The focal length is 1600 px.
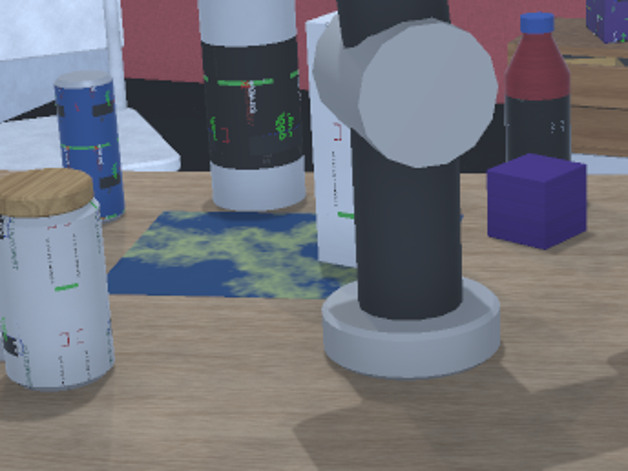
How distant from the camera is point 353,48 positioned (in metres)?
1.060

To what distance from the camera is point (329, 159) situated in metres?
1.294

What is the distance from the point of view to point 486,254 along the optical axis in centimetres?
132.9

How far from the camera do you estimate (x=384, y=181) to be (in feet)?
3.543

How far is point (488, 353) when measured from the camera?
3.664 feet

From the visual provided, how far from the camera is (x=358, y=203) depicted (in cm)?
110.5

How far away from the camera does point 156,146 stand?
286.8cm

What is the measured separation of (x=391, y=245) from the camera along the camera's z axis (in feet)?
3.586

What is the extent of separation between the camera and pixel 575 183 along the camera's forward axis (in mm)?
1344
